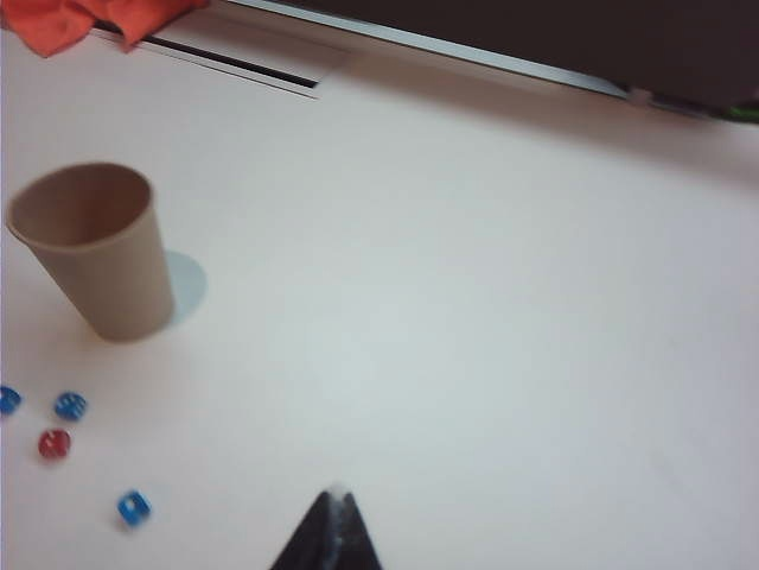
**Question:** Which way should the gripper move sideways to bump into the die at (69, 406), left or right, from the camera's view?
Options: right | left
**Answer:** left

**Question:** Sorting by position in the frame with the lowest in the image listed first, which of the die at (69, 406) or the tan paper cup at (85, 219) comes first?
Options: the die | the tan paper cup
**Answer:** the die

**Question:** If a tool sits on the right side of the red dice at (53, 445) in the camera's view and pushes it sideways, will the red dice at (53, 445) move away from the gripper?
Options: yes | no
**Answer:** yes

